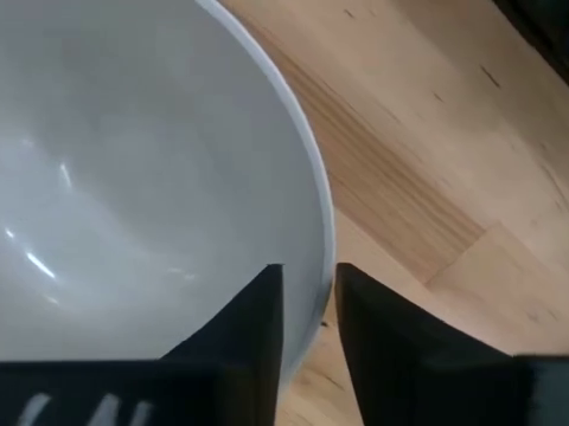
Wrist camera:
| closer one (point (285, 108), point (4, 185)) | point (285, 108) |
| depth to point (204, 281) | 156 mm |
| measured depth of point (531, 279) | 182 mm |
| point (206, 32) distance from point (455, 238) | 137 mm |
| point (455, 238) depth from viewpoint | 177 mm |
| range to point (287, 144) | 114 mm |
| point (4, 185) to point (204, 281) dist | 87 mm |
